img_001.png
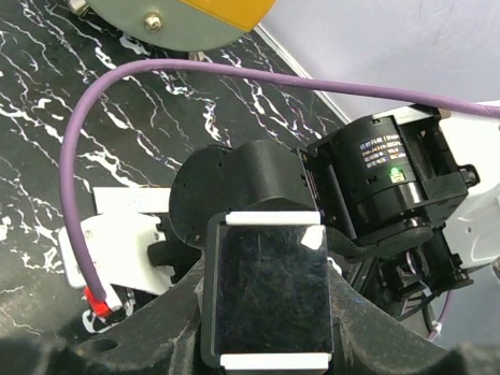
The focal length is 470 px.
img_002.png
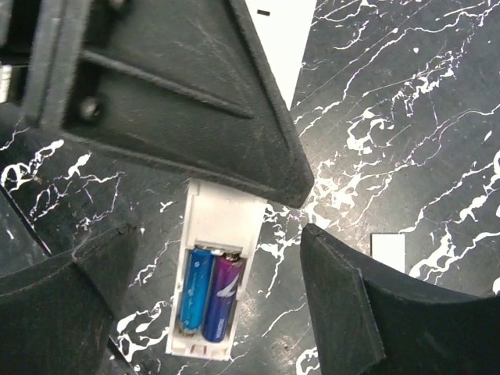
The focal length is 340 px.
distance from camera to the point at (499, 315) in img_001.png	0.777 m.
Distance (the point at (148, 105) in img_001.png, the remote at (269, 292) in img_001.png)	0.514 m.
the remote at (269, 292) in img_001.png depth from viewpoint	0.083 m.
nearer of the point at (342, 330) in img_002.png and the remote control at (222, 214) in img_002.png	The point at (342, 330) in img_002.png.
